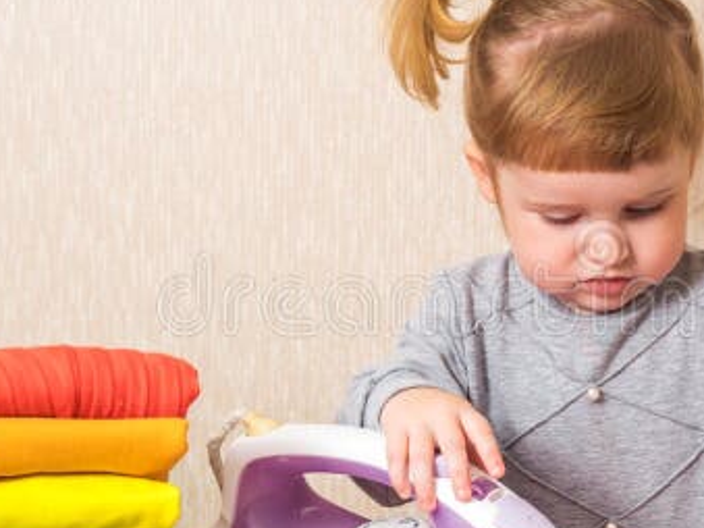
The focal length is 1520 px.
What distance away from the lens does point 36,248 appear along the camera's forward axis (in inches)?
55.3

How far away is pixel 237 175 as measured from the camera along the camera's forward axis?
1.41 m

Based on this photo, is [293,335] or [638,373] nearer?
[638,373]

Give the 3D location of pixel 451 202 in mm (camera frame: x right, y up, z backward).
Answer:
(94, 58, -1433)

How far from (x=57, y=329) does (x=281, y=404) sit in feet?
0.72

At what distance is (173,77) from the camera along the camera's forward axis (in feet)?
4.56

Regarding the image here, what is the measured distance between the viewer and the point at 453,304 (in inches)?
48.9

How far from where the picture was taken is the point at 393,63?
1286mm

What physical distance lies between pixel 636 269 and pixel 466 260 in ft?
1.06

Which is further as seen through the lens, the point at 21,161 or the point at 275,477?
the point at 21,161

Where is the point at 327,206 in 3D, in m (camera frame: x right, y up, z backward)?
(-0.02, 0.05, -1.42)

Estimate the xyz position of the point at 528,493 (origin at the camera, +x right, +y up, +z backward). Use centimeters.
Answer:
(14, -18, -120)

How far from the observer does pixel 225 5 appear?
54.4 inches

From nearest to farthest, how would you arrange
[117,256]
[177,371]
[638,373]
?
1. [177,371]
2. [638,373]
3. [117,256]

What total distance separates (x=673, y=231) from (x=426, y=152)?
1.12 ft

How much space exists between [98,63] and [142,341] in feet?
0.84

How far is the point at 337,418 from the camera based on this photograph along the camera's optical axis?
1.20 metres

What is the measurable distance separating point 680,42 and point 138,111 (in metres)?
0.50

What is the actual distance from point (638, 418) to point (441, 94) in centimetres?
38

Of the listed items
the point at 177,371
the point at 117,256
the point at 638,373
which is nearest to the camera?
the point at 177,371

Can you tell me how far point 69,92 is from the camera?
138 centimetres

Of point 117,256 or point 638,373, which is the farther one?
point 117,256

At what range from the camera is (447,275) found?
126 cm
